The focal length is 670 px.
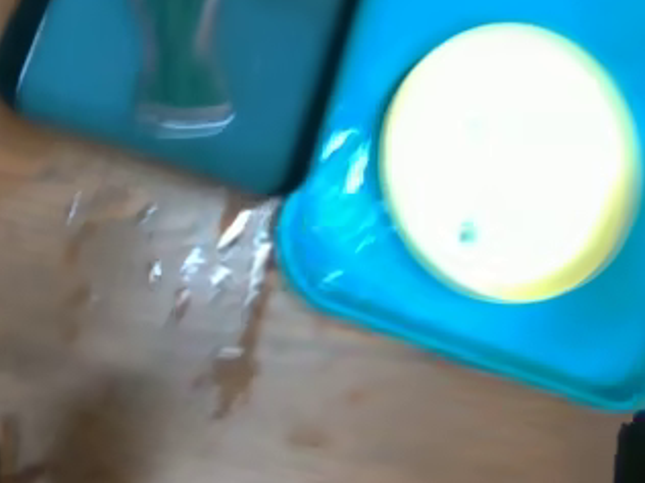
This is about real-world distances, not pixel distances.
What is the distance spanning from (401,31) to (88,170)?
8.83 inches

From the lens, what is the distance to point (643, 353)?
0.487 metres

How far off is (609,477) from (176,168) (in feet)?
1.206

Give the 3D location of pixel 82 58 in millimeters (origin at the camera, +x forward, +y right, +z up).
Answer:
(390, -145, 111)

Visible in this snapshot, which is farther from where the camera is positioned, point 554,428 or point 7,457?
point 554,428

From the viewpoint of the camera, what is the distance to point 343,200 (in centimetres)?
43.3

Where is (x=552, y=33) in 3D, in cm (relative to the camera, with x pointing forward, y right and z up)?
(47.3, 16.6, 15.1)

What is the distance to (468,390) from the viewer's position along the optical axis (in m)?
0.453

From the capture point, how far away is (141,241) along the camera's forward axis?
40.1 centimetres

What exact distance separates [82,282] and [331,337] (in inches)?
6.18

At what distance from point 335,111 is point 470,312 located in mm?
163

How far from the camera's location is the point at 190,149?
405 millimetres

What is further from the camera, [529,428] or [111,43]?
[529,428]

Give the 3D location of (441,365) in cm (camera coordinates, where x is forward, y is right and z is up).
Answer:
(44.8, 7.9, -8.2)

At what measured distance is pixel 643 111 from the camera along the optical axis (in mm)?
493

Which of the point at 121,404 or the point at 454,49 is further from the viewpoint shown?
the point at 454,49

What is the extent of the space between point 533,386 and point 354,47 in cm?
26.1

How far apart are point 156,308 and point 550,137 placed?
292 mm

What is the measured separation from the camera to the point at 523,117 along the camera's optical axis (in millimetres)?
462

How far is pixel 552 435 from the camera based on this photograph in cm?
46.8

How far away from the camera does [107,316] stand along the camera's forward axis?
1.295ft
